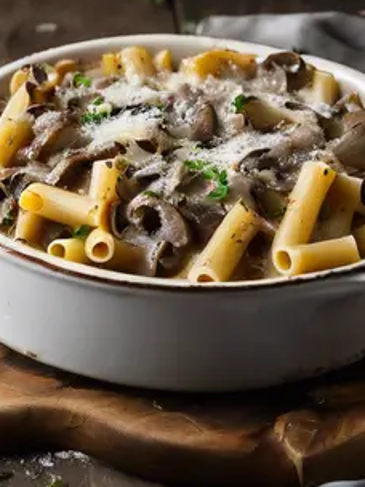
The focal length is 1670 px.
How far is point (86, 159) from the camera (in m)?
2.051
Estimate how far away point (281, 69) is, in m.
2.230
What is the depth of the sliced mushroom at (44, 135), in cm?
211.3
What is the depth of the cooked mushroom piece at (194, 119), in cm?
211.7
